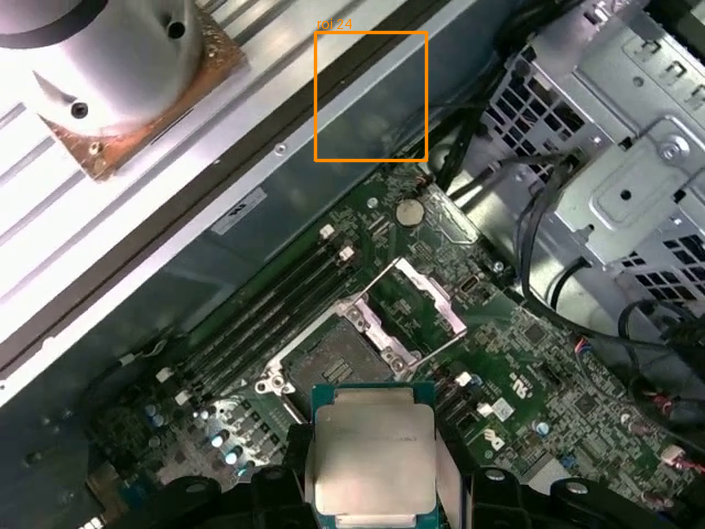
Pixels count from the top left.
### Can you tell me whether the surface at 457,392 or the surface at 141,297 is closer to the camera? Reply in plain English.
The surface at 141,297, by the look of it.

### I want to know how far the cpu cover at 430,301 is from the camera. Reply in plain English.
It's 12.2 in away.

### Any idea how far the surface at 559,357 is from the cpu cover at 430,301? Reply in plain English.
It's about 3.9 in.

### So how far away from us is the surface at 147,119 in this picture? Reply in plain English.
Estimated at 13.2 in.

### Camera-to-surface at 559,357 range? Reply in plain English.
12.0 in, roughly.

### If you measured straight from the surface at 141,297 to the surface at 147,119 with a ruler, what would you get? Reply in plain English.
Just about 7.5 in.

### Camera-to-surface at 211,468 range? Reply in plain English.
11.8 in from the camera.

